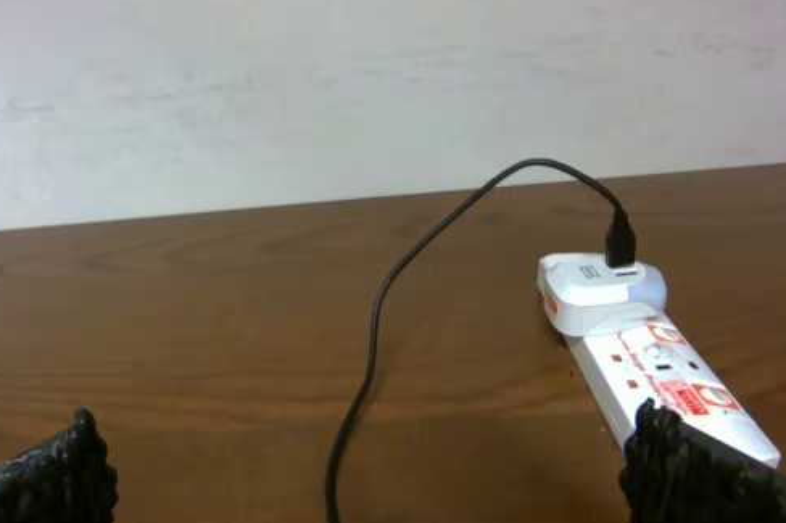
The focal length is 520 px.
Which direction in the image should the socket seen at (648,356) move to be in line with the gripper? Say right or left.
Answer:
left
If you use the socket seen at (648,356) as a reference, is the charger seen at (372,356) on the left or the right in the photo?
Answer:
left
